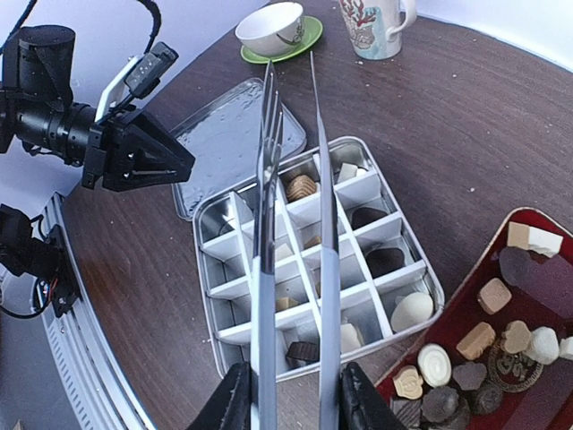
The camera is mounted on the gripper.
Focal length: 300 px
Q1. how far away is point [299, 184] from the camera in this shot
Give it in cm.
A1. 29.3 centimeters

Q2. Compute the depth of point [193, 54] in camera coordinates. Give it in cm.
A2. 61.0 centimeters

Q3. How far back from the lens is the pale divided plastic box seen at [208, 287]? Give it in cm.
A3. 26.3 centimeters

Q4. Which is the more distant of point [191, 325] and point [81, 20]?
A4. point [81, 20]

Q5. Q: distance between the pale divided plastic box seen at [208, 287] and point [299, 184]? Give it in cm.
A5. 12.9 centimeters

